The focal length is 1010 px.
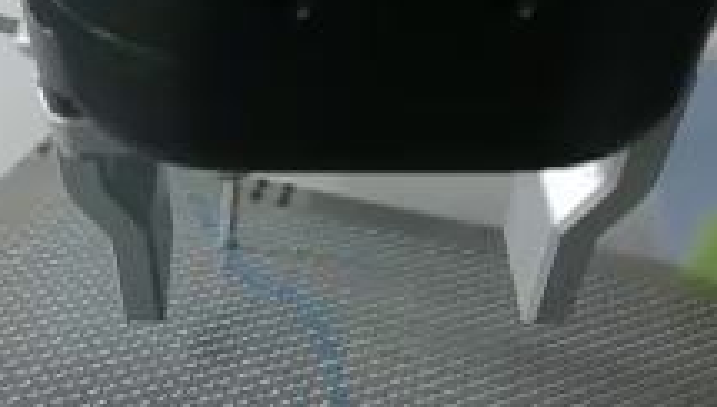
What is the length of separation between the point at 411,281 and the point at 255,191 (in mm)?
215

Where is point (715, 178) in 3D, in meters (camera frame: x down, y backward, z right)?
(-0.026, -1.162, 0.391)

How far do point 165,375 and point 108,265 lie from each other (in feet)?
0.55

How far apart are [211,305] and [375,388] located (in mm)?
168

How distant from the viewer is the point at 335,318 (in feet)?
2.91

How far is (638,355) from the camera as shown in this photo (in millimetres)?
914

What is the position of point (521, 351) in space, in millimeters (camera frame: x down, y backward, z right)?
(129, -887, 141)

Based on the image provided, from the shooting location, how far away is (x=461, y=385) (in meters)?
0.83

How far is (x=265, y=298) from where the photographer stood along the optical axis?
0.90 metres

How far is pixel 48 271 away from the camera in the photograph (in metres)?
0.88

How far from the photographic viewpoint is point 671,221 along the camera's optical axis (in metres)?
1.14

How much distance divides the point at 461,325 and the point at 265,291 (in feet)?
0.58

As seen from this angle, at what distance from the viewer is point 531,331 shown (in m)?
0.92

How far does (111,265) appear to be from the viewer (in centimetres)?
90.2

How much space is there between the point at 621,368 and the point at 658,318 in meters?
0.11

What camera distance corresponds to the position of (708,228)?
109.1 centimetres

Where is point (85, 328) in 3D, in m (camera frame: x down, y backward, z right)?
(0.102, -0.810, -0.224)
